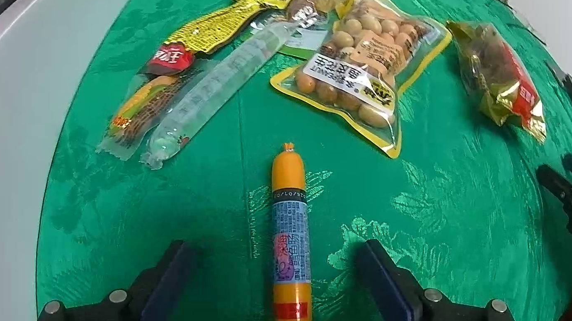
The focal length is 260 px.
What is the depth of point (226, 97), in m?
0.15
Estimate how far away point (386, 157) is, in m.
0.14
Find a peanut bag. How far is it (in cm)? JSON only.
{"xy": [361, 65], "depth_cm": 14.2}
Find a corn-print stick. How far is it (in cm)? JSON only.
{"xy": [142, 110], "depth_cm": 13.5}
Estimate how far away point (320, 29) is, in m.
0.18
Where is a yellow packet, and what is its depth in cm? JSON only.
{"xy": [216, 28], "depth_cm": 18.4}
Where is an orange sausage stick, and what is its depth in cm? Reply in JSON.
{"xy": [291, 251], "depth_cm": 10.6}
